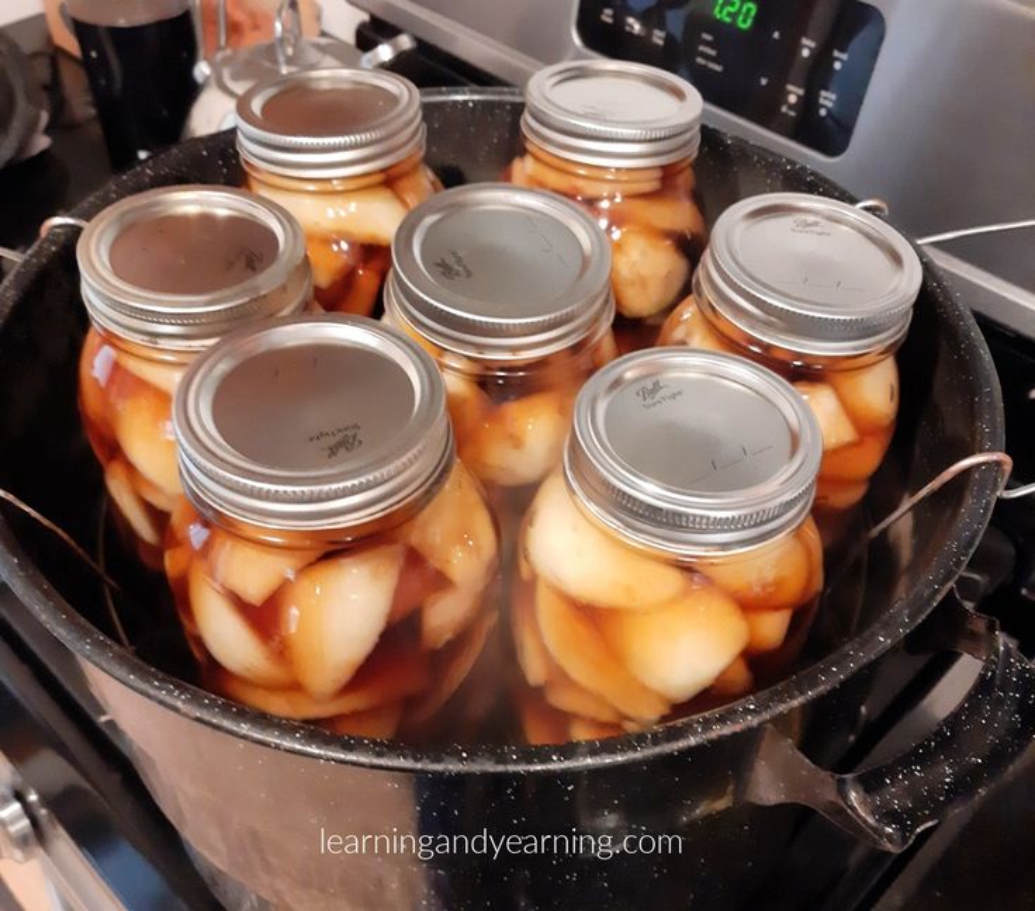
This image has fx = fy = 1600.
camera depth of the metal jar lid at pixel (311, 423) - 43 centimeters
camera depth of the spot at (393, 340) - 45 centimeters
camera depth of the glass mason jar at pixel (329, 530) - 42 centimeters
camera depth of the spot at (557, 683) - 46 centimeters
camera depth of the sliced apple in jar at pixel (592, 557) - 44 centimeters
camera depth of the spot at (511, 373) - 48 centimeters
